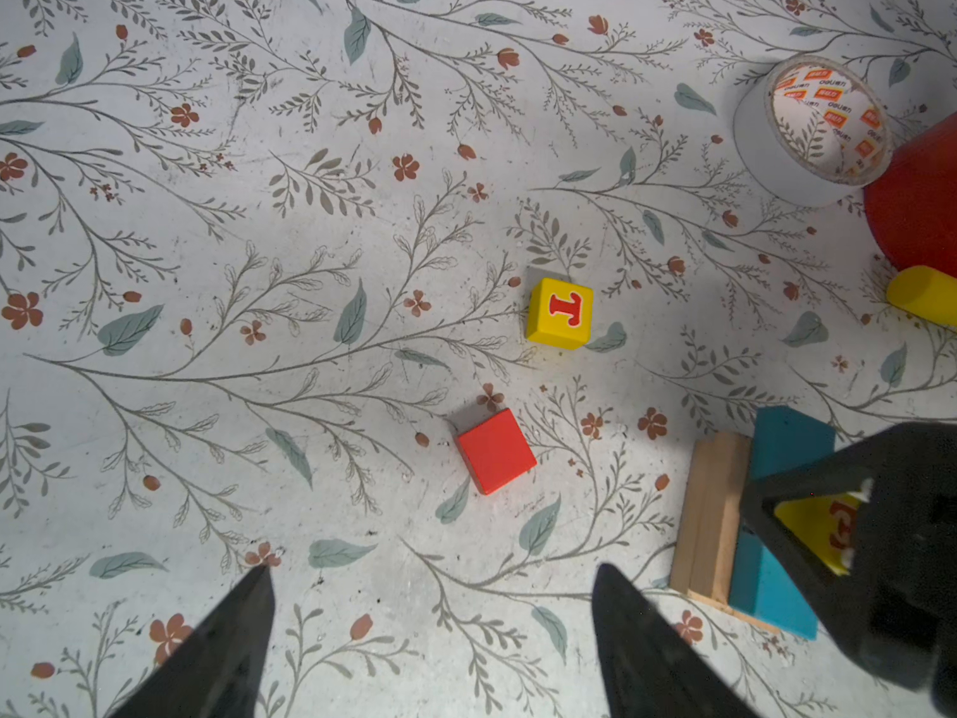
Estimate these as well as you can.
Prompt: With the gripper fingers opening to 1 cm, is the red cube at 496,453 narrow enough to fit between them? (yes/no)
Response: no

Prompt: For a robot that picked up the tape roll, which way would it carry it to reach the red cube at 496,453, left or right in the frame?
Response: left

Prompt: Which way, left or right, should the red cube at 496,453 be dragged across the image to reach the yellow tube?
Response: right

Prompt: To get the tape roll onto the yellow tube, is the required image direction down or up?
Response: down

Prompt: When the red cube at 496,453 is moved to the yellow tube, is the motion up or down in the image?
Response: up

